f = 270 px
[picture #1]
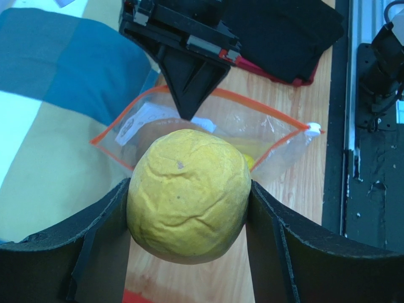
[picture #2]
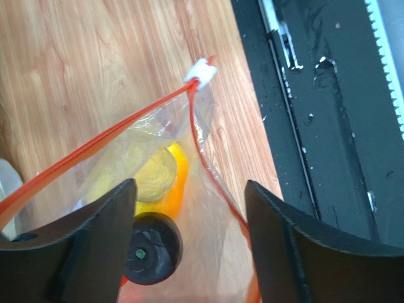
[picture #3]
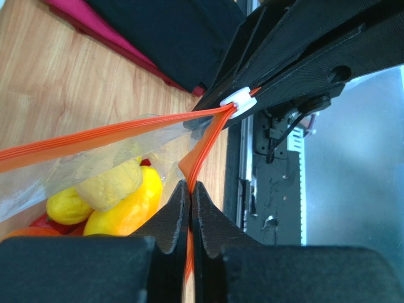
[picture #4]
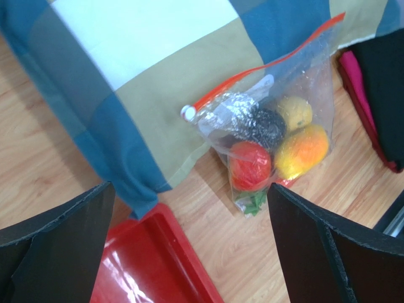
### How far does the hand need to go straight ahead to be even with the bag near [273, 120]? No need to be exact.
9 in.

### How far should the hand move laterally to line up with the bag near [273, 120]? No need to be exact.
5 in right.

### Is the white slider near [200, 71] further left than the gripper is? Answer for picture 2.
Nope.

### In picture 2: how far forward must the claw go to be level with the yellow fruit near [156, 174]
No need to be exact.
5 in.

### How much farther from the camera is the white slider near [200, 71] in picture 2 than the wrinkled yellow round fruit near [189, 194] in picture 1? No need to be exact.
10 in.

